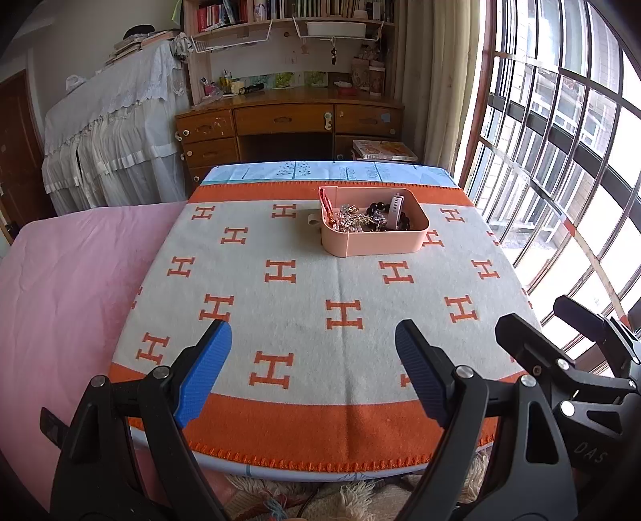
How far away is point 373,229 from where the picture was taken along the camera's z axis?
0.41 m

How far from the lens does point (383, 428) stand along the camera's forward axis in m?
0.21

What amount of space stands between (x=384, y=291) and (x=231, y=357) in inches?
8.75

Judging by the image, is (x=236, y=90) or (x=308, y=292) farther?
(x=236, y=90)

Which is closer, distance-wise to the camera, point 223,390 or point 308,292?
point 223,390

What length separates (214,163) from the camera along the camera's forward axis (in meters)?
1.24

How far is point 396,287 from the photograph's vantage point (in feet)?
1.12

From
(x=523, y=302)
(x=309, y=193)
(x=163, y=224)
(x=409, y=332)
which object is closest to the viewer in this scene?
(x=409, y=332)

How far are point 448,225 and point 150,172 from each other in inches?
57.27

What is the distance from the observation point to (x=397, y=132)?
43.60 inches

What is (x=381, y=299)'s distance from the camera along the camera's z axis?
0.33 metres

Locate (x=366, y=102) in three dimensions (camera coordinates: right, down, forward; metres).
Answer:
(0.250, -0.716, 1.015)

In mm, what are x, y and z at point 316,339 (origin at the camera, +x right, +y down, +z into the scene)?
(2, 107, 288)

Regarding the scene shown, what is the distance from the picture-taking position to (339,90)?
116.9cm

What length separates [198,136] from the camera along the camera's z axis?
111.7 cm

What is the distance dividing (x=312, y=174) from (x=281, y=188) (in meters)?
0.09

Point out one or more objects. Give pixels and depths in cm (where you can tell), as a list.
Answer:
- wooden desk [289, 124]: 109.8 cm
- cream blanket [311, 288]: 34.3 cm
- pale pink watch [394, 209]: 37.9 cm
- pink tray [377, 242]: 36.8 cm
- pink bed [67, 281]

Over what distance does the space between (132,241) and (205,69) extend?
1305 mm
